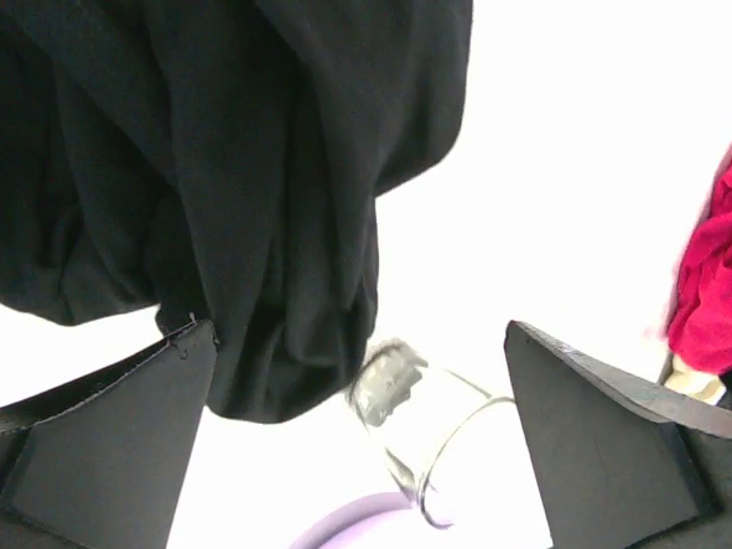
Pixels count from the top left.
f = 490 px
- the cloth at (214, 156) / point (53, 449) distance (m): 0.092
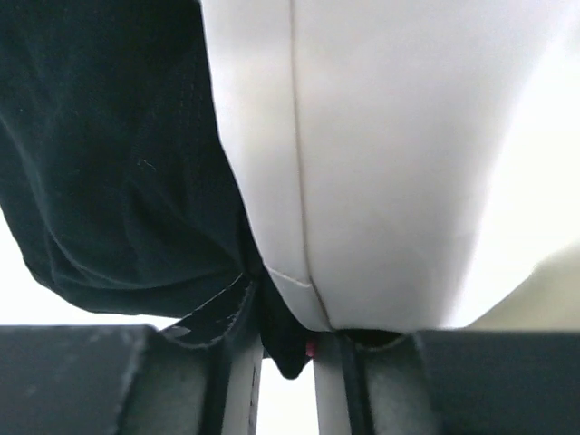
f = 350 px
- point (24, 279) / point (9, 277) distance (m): 0.014
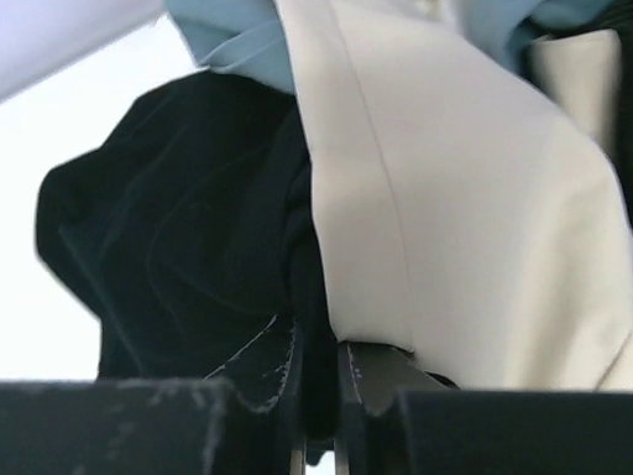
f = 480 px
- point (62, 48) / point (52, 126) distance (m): 0.078
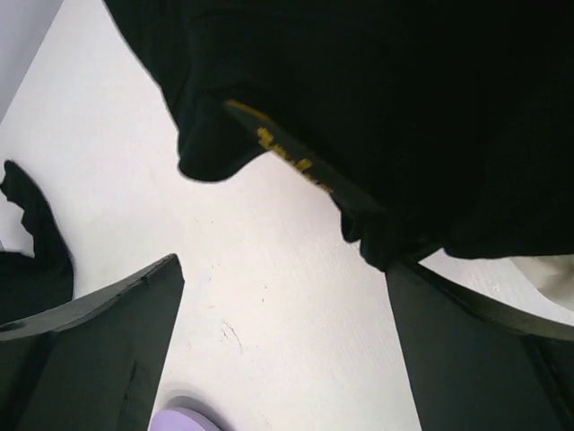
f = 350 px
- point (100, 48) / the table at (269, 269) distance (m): 0.341
